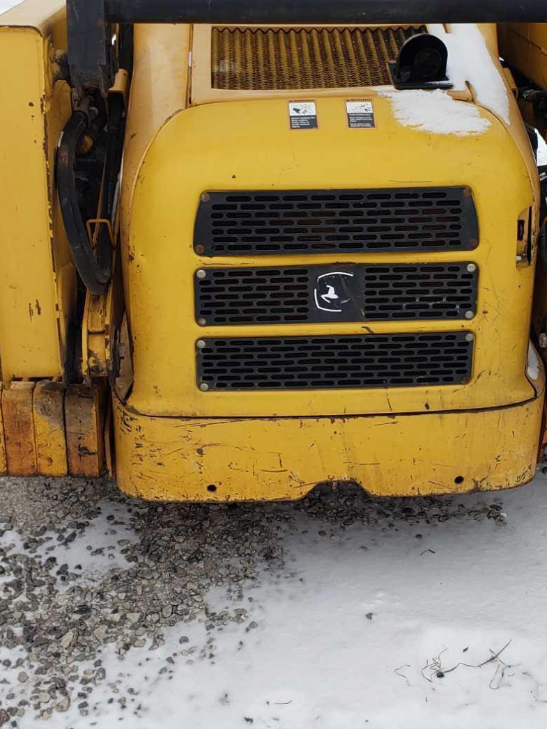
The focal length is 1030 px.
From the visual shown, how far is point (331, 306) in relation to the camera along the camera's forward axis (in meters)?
2.61

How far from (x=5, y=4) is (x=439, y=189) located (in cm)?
888

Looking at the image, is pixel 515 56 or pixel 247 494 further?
pixel 515 56

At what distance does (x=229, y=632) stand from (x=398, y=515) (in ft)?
2.31

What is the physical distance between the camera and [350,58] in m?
2.88

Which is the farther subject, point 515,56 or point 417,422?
point 515,56

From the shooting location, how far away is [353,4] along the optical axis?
2.22 m

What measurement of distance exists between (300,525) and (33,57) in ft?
5.20

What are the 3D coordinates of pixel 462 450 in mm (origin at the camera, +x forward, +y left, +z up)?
(2751, -502, -228)

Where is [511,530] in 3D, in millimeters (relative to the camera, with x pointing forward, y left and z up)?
(3123, -713, -497)

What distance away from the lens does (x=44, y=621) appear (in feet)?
9.28

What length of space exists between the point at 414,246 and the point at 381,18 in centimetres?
58

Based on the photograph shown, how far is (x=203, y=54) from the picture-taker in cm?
284

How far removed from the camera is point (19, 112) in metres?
2.41

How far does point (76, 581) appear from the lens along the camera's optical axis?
2.96 m

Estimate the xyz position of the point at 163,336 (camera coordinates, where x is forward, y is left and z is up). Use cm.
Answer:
(265, 28, 7)

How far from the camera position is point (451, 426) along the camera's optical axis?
8.92ft

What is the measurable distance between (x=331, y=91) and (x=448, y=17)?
462 millimetres

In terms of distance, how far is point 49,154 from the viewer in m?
2.50

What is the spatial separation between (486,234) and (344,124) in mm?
450

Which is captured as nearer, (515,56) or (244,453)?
(244,453)
